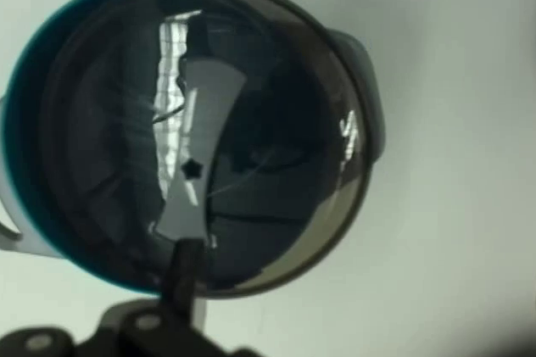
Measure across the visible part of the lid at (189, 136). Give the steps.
Physical size ≈ 11.1 cm
Endpoints: (38, 136), (369, 136)
Apparent size = 369 - 38 = 331 px
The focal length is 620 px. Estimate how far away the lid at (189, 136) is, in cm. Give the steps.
Distance = focal length × physical size / apparent size = 620 × 11.1 / 331 = 20.8 cm
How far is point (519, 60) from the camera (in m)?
0.276
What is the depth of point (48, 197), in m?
0.219
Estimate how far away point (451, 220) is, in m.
0.304
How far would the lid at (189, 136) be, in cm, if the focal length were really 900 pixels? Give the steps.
Distance = focal length × physical size / apparent size = 900 × 11.1 / 331 = 30.2 cm
